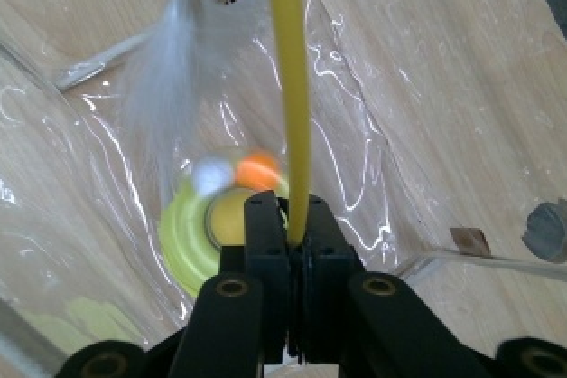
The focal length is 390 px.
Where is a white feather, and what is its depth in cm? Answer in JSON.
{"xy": [177, 67], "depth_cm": 27.6}
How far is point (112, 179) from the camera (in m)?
0.268
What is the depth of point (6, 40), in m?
0.262
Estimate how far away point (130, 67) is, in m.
0.272
